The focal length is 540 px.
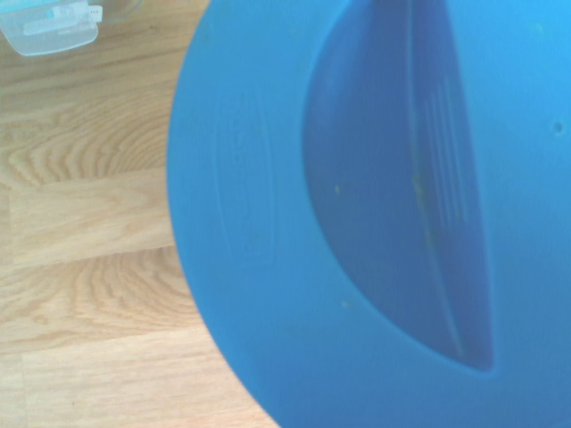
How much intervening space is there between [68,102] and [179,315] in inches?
6.08

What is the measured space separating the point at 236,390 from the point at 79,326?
0.334 feet

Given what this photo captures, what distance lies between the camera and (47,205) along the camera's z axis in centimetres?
34.0

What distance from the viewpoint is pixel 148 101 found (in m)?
0.350

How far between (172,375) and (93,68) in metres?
0.202

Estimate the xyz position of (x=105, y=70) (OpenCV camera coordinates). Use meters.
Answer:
(-0.117, -0.090, 0.354)

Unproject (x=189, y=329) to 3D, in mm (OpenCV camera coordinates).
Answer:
(-58, 73, 327)

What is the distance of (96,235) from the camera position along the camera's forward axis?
1.103 feet

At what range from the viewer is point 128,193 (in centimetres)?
34.1

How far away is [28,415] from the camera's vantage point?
12.64 inches

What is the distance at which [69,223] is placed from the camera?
33.8 centimetres

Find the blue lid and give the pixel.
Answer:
(375,214)

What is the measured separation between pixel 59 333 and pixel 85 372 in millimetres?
28

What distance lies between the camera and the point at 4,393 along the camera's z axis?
1.060 feet

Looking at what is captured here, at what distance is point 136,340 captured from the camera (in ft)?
1.070
